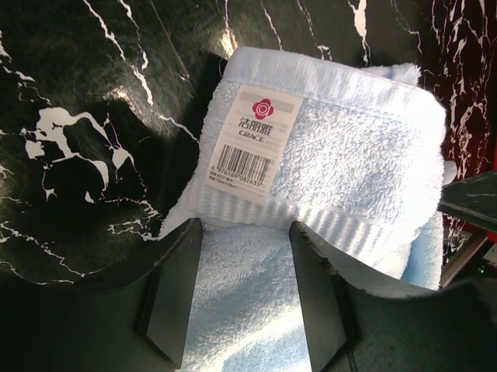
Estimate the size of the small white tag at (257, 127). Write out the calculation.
Physical size: about 5.1 cm
Opposite edges: (233, 194), (271, 90)
Size in the image = sqrt((271 - 233)^2 + (194 - 90)^2) = 111 px
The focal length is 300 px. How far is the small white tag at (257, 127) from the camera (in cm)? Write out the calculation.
Depth = focal length * physical size / size in the image = 300 * 5.1 / 111 = 13.8 cm
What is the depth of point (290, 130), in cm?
13.6
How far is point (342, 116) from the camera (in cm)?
13.5
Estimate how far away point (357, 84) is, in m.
0.134
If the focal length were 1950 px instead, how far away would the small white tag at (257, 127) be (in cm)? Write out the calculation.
Depth = focal length * physical size / size in the image = 1950 * 5.1 / 111 = 89.6 cm
